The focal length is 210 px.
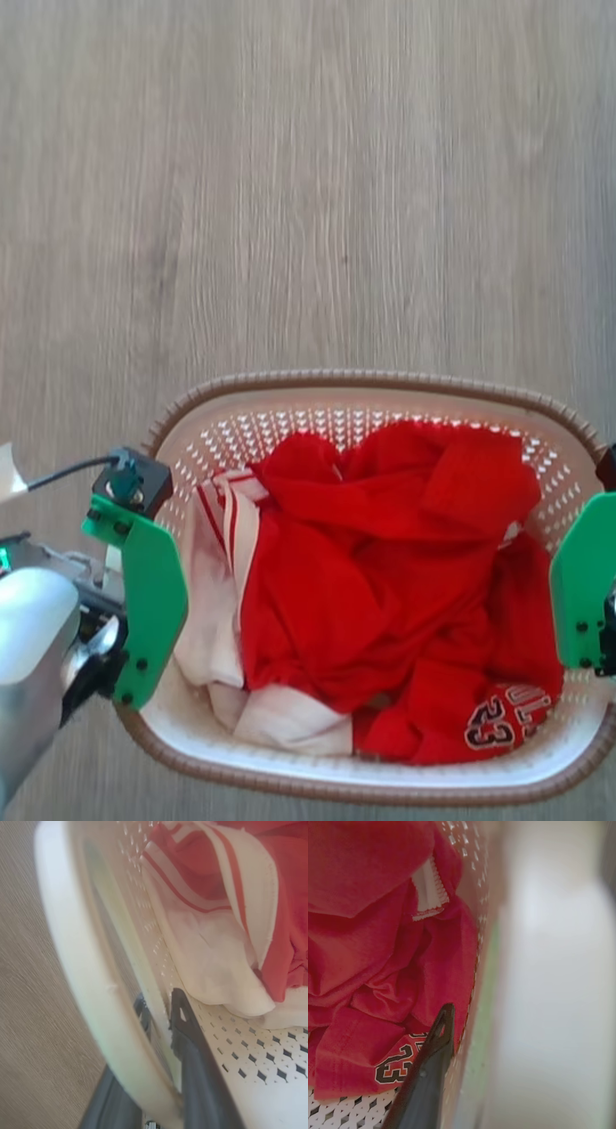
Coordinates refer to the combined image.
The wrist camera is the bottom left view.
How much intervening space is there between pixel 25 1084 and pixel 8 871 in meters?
0.403

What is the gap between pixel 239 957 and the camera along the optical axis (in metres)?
0.127

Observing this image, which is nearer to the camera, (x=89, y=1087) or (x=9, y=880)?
(x=9, y=880)

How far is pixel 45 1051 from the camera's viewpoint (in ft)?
1.370

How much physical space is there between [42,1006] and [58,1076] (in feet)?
0.492

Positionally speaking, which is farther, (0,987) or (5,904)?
(0,987)

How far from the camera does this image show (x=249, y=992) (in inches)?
5.04

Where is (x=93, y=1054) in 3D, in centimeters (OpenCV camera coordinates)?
(-11.7, 15.5, 42.0)

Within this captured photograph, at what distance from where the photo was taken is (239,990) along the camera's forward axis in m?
0.131

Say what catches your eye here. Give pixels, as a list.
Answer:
- white handle (78, 949)

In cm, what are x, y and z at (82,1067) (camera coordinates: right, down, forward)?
(-14.0, 18.3, 42.6)

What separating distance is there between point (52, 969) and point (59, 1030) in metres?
0.118

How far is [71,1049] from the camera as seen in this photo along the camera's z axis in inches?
16.38

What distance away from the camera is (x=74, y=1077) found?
432 mm

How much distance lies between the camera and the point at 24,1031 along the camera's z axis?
40.7cm

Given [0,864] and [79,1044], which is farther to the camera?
[79,1044]

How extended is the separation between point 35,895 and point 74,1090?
0.379m

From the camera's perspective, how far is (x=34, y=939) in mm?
357
